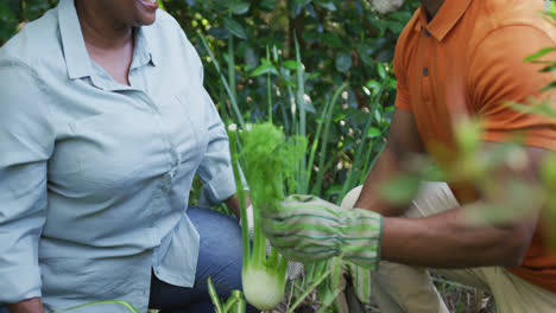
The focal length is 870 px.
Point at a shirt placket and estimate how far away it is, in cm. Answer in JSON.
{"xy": [427, 69], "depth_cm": 166.7}
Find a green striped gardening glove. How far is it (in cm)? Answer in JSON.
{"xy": [323, 231], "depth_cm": 143.1}
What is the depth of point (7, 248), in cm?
160.2
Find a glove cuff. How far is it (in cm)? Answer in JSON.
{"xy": [360, 237], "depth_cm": 142.7}
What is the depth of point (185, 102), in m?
1.80
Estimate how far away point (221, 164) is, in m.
1.96
